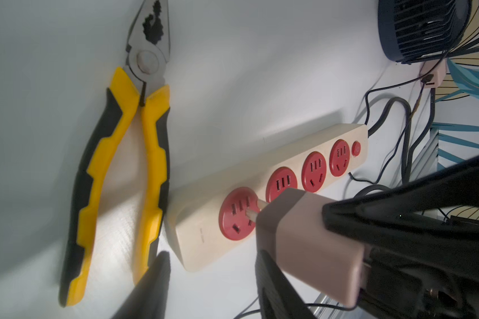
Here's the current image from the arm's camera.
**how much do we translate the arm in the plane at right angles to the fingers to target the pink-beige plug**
Right: 4 cm, then up: 2 cm

